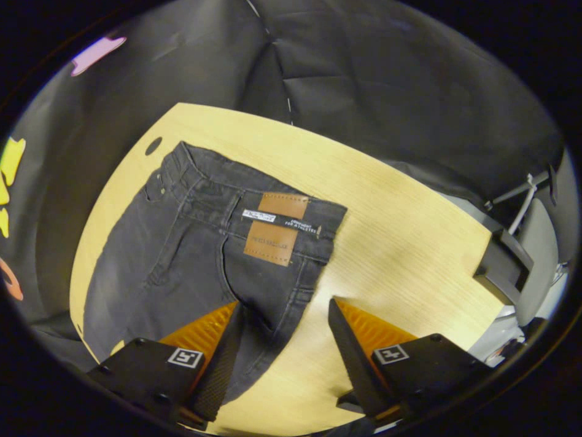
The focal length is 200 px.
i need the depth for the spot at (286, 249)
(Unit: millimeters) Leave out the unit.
162
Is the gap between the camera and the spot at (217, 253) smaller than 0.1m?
No
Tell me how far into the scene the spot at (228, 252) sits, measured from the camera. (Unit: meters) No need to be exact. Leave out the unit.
0.18
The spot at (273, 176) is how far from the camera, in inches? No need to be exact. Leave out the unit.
8
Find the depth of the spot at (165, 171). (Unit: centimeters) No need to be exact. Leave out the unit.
25
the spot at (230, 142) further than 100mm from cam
Yes
